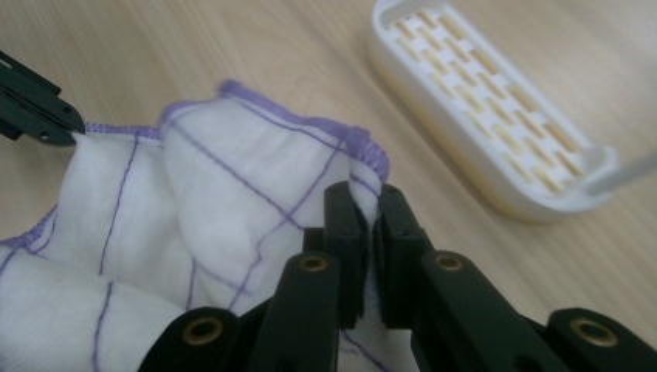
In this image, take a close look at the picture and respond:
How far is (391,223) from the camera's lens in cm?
8.2

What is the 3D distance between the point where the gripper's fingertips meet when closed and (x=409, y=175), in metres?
0.087

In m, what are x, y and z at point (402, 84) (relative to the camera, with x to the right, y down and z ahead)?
(0.044, -0.060, 0.195)

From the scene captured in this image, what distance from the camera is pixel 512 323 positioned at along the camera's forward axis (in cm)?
5.3

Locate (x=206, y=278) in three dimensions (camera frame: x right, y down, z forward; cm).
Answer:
(-4.9, 3.7, 13.7)

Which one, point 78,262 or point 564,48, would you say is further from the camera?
point 564,48

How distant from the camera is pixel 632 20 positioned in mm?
243

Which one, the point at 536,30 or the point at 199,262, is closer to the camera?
the point at 199,262

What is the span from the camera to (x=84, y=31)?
0.210 metres

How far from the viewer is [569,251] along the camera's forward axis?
0.591 ft

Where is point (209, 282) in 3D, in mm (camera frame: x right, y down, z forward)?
(-48, 39, 136)

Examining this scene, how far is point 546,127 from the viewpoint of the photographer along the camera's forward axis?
0.192 metres

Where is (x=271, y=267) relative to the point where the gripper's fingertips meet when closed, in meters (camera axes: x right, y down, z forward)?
(-0.029, 0.021, 0.012)

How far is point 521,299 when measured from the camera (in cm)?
17.0

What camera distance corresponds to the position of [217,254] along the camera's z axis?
0.131 m

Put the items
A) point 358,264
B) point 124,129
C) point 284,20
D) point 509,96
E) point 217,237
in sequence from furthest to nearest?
point 284,20, point 509,96, point 124,129, point 217,237, point 358,264

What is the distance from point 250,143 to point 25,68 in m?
0.107

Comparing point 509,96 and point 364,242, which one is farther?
point 509,96

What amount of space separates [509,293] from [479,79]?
4.84 inches

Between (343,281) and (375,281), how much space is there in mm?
14

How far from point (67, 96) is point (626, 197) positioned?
0.331 metres

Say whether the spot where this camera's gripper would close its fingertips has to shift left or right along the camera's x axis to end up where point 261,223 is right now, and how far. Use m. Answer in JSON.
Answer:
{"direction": "left", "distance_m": 0.034}

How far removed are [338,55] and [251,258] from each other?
0.148 meters

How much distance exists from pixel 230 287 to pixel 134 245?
2.13 inches

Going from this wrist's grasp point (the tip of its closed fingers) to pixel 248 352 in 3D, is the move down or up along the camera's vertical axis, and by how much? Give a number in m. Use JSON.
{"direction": "down", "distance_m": 0.020}

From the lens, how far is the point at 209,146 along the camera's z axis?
0.486 feet

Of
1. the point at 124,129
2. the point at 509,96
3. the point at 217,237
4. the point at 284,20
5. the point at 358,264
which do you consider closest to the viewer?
the point at 358,264
